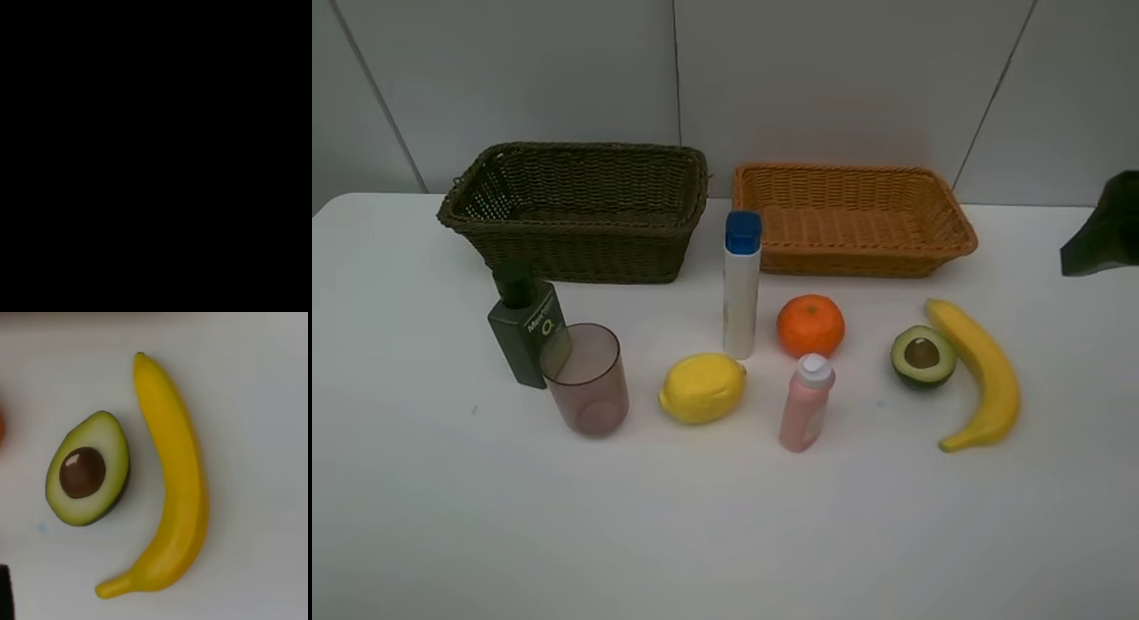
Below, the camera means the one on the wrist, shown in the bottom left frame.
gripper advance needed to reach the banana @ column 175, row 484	180 millimetres
